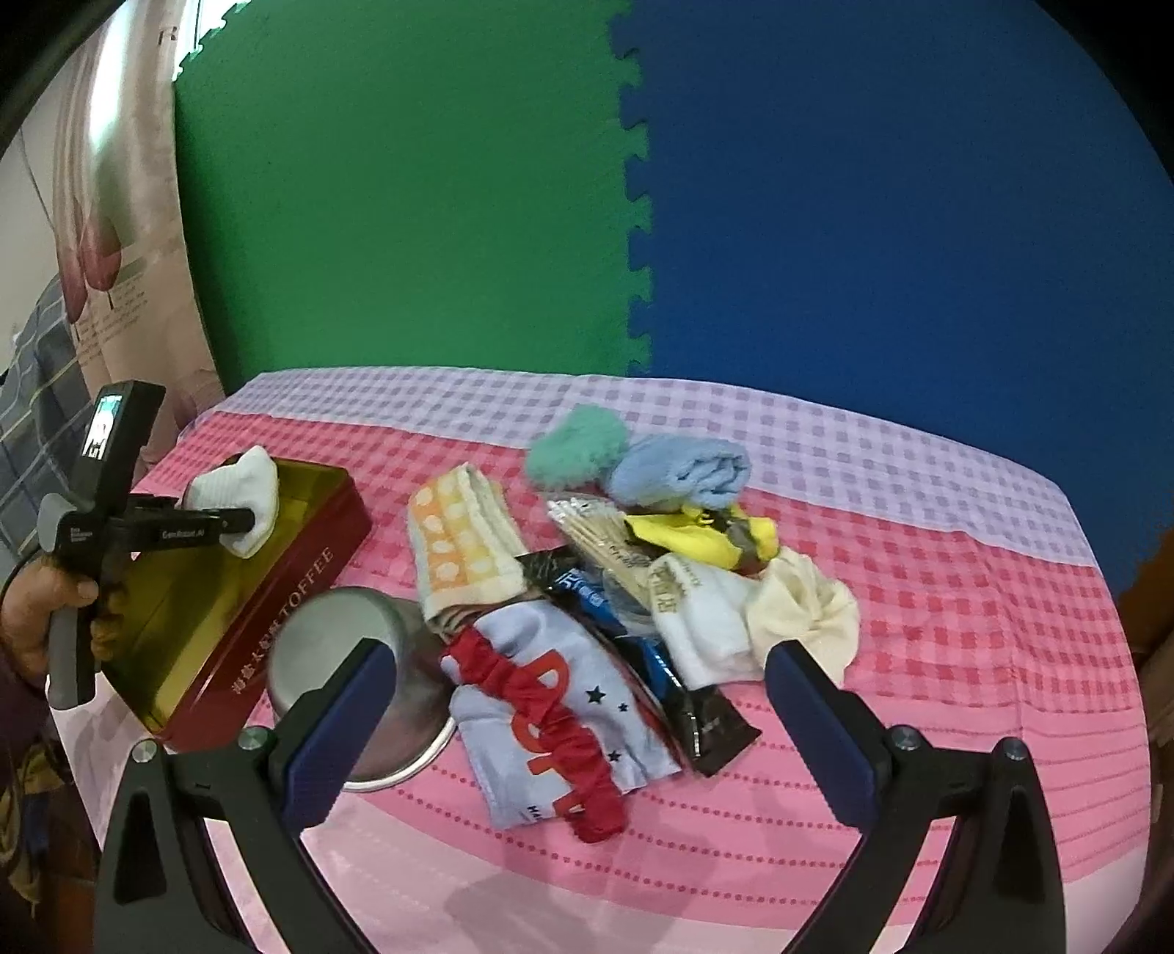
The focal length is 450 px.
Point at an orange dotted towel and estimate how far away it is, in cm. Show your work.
Position in the image: (463, 544)
Endpoints: (414, 556), (515, 522)
Size in pixels = √((515 − 414)² + (556 − 522)²) = 107 px
Physical size ≈ 7.0 cm
Distance from the camera = focal length × physical size / size in pixels = 450 × 7.0 / 107 = 29.4 cm
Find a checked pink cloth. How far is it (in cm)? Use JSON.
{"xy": [954, 661], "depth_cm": 20.9}
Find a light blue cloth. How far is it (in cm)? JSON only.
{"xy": [514, 646], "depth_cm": 22.0}
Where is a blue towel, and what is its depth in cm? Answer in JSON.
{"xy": [683, 470], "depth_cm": 26.6}
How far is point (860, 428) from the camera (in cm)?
39.0
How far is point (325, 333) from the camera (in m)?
0.544
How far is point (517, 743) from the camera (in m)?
0.192
